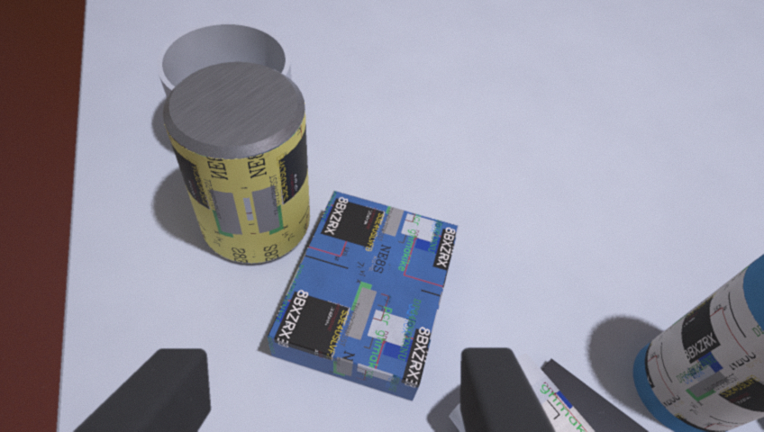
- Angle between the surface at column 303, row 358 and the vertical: 0°
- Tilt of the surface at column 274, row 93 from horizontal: 0°
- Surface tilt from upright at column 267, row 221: 0°
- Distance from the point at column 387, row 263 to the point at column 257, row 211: 8.4 centimeters
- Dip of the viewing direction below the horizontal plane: 54°
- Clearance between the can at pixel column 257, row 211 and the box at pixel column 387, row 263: 1.2 centimeters
